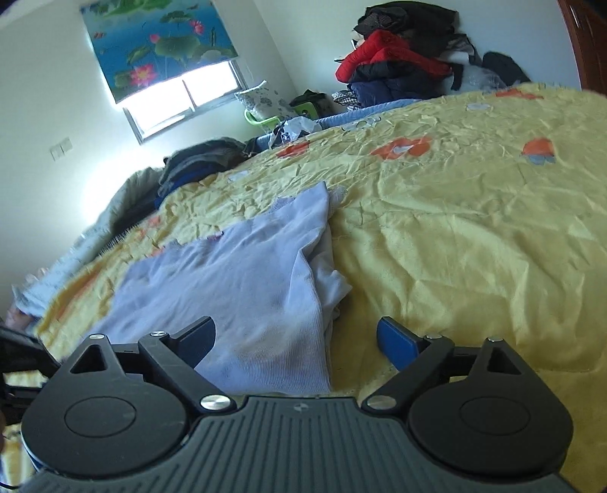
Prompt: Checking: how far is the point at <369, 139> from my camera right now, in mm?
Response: I'd estimate 488 mm.

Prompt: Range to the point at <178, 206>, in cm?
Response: The depth is 58.9 cm.

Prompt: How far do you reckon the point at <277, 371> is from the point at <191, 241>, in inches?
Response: ~12.6 in

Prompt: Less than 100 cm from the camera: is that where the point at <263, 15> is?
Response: no

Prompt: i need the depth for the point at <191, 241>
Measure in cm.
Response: Somewhere near 40.9 cm.

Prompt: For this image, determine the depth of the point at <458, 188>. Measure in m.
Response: 0.226 m from the camera.

